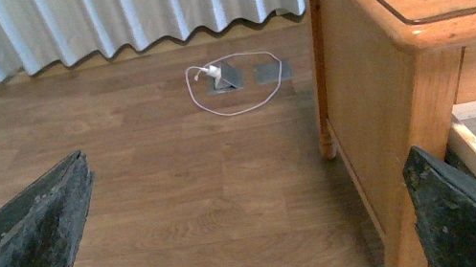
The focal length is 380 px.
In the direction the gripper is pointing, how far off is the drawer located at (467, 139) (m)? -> 0.193m from the fingertips.
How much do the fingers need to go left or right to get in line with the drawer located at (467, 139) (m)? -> Looks like 0.226m right.
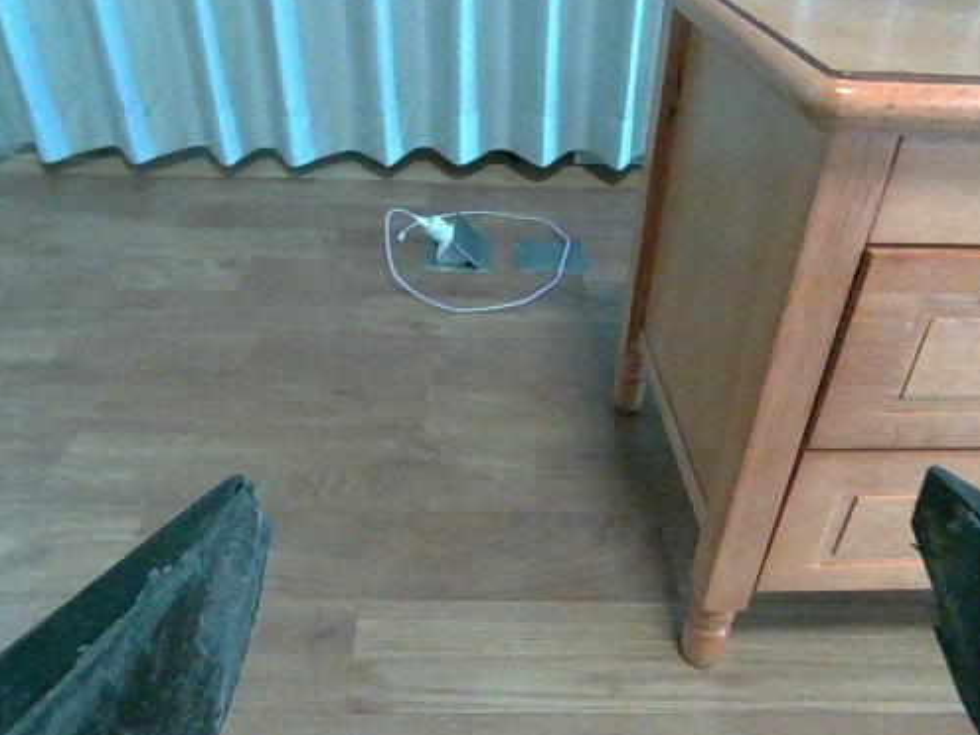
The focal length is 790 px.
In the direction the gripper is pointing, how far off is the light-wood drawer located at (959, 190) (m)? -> 0.323m from the fingertips.
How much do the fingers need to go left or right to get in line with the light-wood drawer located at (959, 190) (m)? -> Looks like 0.233m right.
